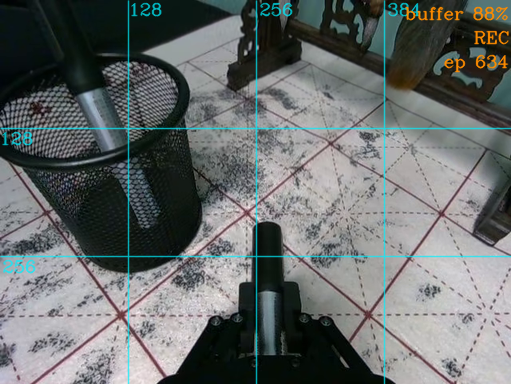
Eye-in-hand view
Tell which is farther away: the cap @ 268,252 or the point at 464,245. The point at 464,245
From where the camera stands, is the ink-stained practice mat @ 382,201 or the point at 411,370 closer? The point at 411,370
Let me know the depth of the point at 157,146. Approx. 13.6 cm
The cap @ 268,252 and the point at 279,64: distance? Approx. 24.4 cm
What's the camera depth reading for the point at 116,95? Approx. 18.4 cm
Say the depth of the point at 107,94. Approx. 16.1 cm
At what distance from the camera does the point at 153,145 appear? Approx. 12.8 cm
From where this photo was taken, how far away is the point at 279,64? Approx. 34.0 cm
